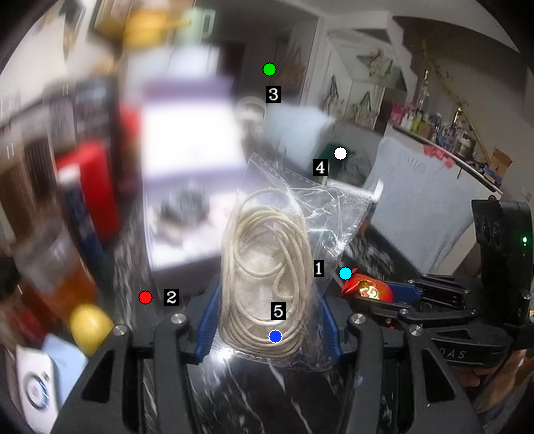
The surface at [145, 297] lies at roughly 21.7 cm from the camera.
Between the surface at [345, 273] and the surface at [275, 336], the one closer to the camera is the surface at [275, 336].
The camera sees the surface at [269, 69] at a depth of 254.4 cm.
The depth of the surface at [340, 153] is 200.9 cm.
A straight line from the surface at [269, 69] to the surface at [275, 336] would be 350.6 cm long.
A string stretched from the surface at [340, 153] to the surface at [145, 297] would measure 221.3 cm.
